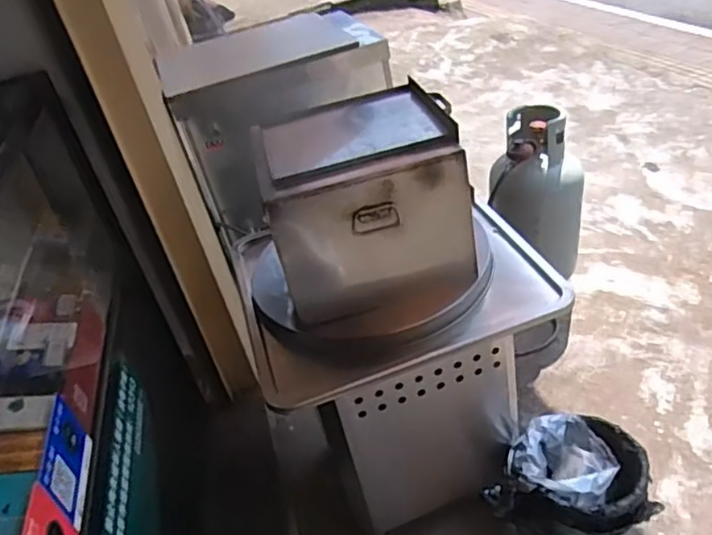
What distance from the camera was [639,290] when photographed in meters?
2.276

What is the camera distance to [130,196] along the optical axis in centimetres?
152.0

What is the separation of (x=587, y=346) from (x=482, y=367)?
889 millimetres

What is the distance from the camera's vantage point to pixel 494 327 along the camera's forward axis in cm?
123.8

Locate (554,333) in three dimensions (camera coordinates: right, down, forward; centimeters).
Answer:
(67.5, 22.2, 209.8)

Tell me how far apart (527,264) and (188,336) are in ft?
3.278

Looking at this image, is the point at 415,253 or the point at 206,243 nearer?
the point at 415,253

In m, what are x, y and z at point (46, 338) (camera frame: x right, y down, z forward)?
(-0.501, 0.115, 1.040)

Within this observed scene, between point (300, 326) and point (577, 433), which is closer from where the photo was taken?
point (300, 326)

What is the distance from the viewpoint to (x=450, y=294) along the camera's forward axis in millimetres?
1202

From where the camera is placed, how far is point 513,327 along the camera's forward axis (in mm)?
1229

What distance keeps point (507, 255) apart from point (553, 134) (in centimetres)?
87.9

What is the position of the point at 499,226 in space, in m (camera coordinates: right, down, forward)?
(0.328, -0.093, 1.407)

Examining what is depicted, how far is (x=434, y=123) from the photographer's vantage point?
1.180 meters

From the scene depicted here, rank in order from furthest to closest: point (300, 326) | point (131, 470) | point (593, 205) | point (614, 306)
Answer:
point (593, 205), point (614, 306), point (300, 326), point (131, 470)

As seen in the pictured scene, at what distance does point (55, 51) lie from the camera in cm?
128.6

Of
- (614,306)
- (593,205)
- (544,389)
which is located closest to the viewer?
(544,389)

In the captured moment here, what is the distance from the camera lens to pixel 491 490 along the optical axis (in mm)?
1649

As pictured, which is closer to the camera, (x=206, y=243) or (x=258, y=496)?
(x=258, y=496)

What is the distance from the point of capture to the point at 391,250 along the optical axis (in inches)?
45.09

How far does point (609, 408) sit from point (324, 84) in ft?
4.343

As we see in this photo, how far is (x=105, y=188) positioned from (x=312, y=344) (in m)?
0.658

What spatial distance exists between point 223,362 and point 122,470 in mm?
795
